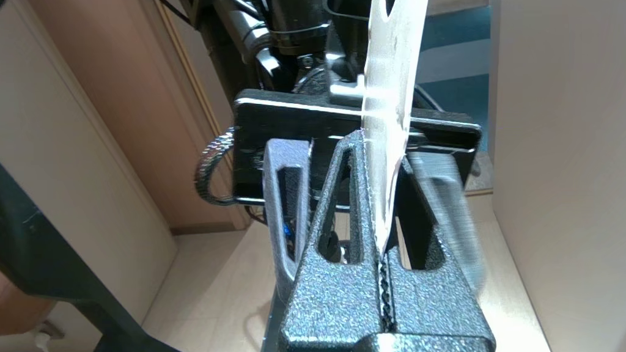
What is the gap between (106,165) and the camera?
4.488 ft

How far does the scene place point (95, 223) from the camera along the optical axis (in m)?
1.291

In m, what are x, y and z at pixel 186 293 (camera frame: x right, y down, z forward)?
(-0.451, 0.420, 1.431)

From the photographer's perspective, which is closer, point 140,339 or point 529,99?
point 140,339

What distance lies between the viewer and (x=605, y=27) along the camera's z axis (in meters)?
0.496

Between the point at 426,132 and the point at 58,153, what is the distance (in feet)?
4.333

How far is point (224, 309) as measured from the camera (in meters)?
1.297

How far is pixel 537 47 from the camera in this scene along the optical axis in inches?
28.43

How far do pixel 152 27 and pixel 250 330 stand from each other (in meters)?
0.971

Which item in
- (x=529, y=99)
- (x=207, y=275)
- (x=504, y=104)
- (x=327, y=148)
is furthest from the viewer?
(x=207, y=275)

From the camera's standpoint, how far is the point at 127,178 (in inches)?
56.82

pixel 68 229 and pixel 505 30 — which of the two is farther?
pixel 68 229

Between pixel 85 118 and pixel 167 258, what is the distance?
1.963 ft

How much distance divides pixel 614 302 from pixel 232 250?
121.6cm

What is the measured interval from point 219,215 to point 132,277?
383 millimetres

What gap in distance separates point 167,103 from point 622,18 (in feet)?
4.068

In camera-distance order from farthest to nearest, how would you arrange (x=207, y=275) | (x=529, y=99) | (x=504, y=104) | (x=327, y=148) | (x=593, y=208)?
(x=207, y=275), (x=504, y=104), (x=529, y=99), (x=593, y=208), (x=327, y=148)

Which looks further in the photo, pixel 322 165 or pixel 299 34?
pixel 299 34

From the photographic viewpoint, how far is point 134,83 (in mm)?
1307

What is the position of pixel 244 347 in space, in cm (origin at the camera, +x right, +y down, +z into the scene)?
(-20.1, 50.3, 116.7)

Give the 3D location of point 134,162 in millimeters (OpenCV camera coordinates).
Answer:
(-663, -49, 1487)

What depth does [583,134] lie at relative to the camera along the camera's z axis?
602 millimetres

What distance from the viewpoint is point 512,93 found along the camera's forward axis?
2.981ft
